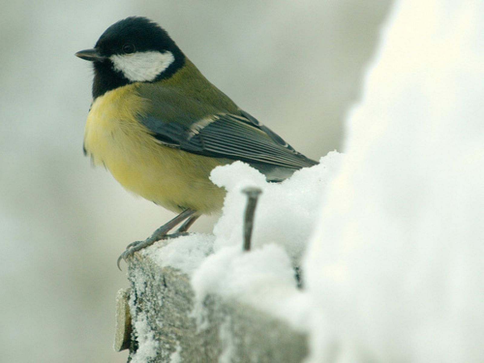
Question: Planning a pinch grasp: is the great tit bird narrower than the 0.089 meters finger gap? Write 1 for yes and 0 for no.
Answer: 1

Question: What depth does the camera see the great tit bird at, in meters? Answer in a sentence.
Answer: The estimated depth of the great tit bird from the camera is 0.316 meters.

